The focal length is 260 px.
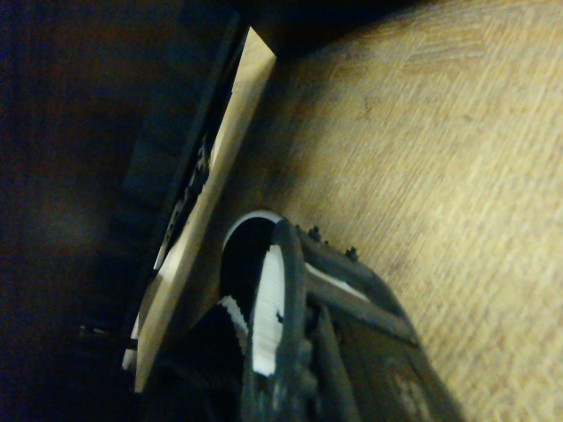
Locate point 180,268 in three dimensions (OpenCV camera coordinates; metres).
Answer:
(-0.128, 0.073, 0.315)

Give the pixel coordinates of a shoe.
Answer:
(265, 308)

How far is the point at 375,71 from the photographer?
0.11m

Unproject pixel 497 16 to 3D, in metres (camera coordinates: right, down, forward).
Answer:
(0.066, -0.059, 0.077)

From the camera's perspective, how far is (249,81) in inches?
11.56

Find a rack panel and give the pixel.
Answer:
(208, 195)

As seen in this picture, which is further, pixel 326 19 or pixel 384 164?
pixel 326 19

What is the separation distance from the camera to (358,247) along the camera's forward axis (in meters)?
0.10

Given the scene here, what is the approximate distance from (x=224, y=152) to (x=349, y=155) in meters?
0.21

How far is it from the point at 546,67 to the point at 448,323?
0.223 feet

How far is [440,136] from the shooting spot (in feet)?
0.27

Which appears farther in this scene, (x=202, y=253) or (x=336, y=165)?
(x=202, y=253)

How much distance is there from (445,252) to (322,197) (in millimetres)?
56

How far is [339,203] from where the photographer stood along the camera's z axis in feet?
0.36

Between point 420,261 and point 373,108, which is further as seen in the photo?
point 373,108

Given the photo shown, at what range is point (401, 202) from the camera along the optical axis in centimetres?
8.6

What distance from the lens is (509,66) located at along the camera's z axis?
71 mm

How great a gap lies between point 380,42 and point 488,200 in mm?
92

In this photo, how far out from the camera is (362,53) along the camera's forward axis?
0.13 metres
